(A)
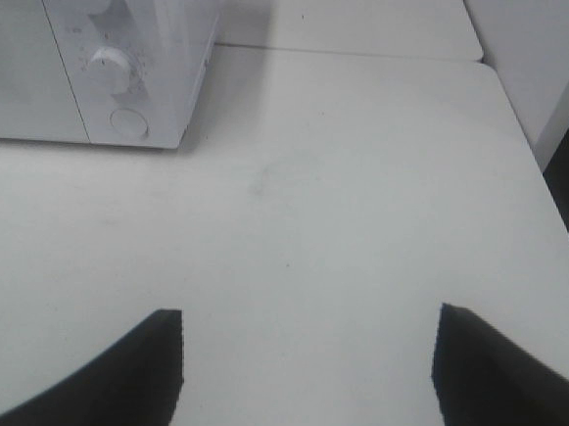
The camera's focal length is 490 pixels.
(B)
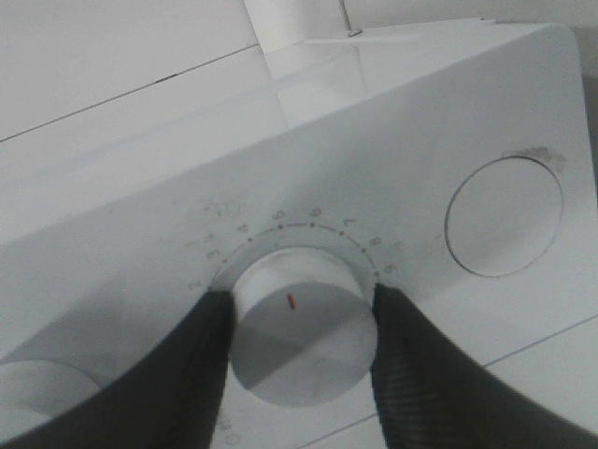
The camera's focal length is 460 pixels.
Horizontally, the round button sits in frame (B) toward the right.
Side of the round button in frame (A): left.
